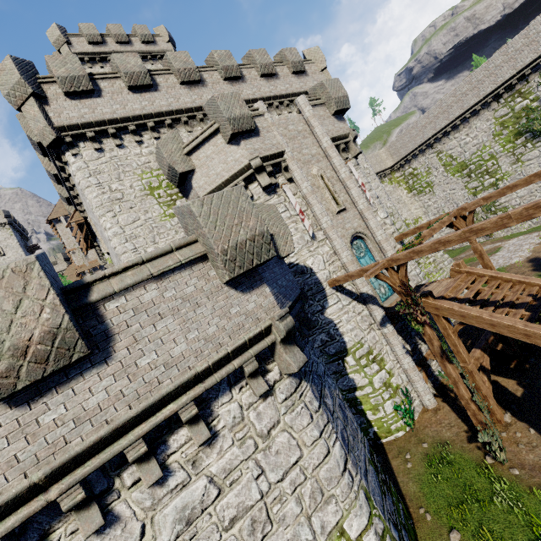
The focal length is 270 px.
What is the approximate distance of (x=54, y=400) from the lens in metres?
4.36

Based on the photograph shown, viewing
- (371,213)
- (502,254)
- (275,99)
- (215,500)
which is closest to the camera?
(215,500)

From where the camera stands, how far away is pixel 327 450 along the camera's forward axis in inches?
257

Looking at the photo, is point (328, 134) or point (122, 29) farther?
point (122, 29)

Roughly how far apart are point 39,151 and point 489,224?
21.3 meters

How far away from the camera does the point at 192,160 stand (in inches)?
516

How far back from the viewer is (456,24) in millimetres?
79875

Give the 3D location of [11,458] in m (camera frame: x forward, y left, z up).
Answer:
(3.99, 3.82, -2.77)

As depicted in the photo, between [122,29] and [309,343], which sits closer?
[309,343]

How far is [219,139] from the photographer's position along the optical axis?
1265 centimetres

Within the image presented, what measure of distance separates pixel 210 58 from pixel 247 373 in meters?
20.0

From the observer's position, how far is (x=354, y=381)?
504 inches

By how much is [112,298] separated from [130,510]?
374 centimetres

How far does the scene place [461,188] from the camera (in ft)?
103

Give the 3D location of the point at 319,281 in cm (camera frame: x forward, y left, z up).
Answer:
(1281, -230, -54)

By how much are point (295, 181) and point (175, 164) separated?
577 cm

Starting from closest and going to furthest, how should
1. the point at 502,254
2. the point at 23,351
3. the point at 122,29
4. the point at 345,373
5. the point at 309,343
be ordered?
the point at 23,351
the point at 309,343
the point at 345,373
the point at 502,254
the point at 122,29

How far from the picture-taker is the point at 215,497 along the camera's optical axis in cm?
534

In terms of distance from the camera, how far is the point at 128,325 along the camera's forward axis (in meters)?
5.05

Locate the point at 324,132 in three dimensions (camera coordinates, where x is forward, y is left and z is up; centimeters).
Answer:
(1472, -292, 752)

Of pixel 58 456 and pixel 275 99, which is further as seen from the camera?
pixel 275 99

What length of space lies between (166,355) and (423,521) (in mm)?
10231

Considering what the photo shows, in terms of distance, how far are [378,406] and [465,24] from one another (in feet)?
375
